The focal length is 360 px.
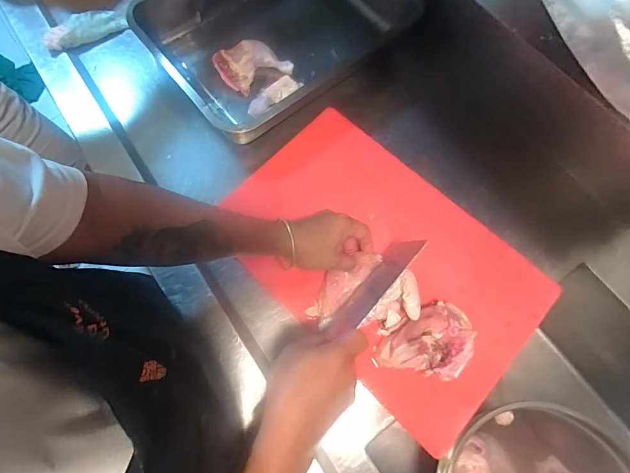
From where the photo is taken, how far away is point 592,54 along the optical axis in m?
0.251

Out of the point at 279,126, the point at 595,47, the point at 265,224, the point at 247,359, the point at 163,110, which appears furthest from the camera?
the point at 279,126

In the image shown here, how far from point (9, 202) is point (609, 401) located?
96.9 centimetres

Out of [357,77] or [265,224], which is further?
[357,77]

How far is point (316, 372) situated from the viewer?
37.5 cm

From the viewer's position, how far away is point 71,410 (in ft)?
0.679

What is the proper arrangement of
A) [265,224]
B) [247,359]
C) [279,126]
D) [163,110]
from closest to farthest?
[265,224]
[247,359]
[163,110]
[279,126]

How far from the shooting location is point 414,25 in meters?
0.580

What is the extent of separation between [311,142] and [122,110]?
369 millimetres

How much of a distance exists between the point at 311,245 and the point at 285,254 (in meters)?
0.035

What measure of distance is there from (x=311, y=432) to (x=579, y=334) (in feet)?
2.000

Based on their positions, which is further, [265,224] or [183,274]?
[183,274]

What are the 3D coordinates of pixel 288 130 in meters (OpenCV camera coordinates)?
(-0.053, -0.202, 0.665)

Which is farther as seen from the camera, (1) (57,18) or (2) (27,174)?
(1) (57,18)

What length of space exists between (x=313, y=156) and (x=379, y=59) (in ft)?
0.698

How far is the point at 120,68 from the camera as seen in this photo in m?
0.668

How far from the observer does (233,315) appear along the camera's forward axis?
1.763 feet

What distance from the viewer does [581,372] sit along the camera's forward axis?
772mm

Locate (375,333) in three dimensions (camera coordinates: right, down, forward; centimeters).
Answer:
(8.0, 13.3, 53.5)

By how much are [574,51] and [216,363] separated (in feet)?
1.674

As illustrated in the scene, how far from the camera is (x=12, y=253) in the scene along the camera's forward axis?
226 millimetres

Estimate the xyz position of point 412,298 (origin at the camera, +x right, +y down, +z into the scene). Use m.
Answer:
(0.123, 0.079, 0.500)

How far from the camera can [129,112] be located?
2.053 feet
